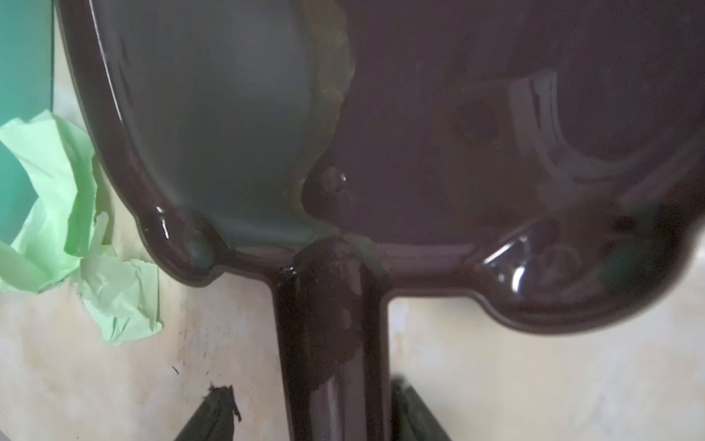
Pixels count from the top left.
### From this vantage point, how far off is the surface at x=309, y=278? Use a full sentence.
The distance between the lens and the surface at x=309, y=278 is 8.5 cm.

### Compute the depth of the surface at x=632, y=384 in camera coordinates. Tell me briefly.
The surface at x=632, y=384 sits 8.2 cm from the camera.

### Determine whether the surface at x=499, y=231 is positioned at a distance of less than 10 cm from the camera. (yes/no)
Yes

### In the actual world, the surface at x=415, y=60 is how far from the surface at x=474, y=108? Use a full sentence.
As the crow flies, the surface at x=415, y=60 to the surface at x=474, y=108 is 1.6 cm.

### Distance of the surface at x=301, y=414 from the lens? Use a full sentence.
The camera sees the surface at x=301, y=414 at a depth of 9.2 cm.

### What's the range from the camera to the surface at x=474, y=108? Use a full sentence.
The picture puts the surface at x=474, y=108 at a depth of 7.6 cm.

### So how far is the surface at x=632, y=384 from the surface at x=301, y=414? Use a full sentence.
The straight-line distance between the surface at x=632, y=384 and the surface at x=301, y=414 is 7.6 cm.

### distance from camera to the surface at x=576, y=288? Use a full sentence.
The distance from the camera to the surface at x=576, y=288 is 7.4 cm.

